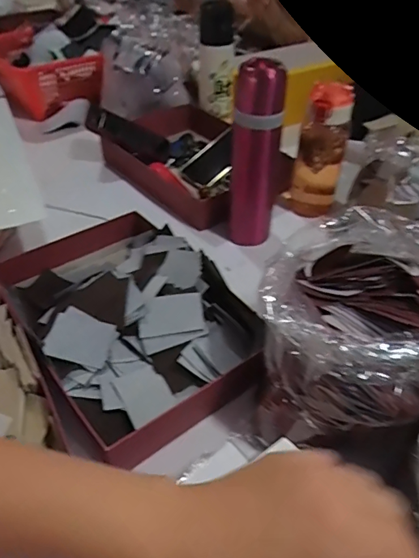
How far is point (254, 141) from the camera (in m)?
0.57
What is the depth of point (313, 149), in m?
0.66
